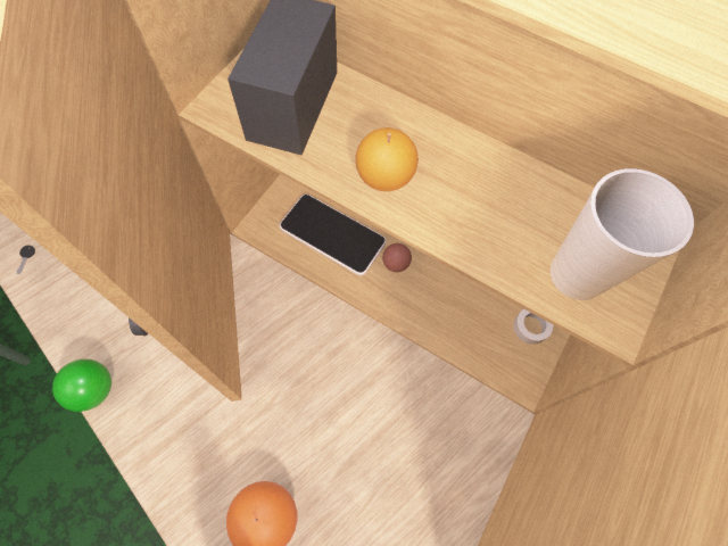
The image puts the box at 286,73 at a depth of 455 mm.
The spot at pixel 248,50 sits 464 mm from the camera.
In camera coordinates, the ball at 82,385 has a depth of 630 mm.
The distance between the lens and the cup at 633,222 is 425 mm.
